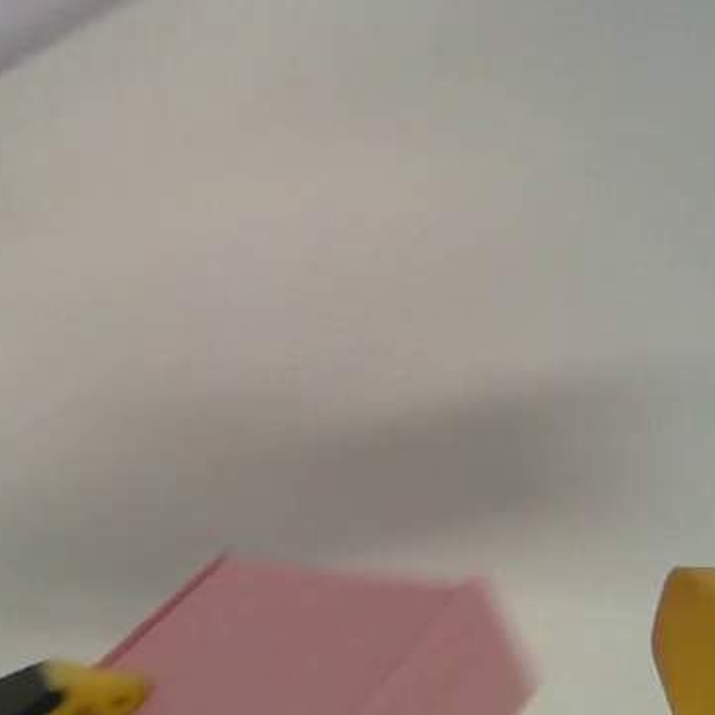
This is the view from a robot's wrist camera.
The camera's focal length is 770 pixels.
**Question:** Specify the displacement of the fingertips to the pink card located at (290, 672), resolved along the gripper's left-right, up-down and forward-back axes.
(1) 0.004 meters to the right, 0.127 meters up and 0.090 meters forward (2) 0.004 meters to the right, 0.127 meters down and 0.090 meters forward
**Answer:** (2)

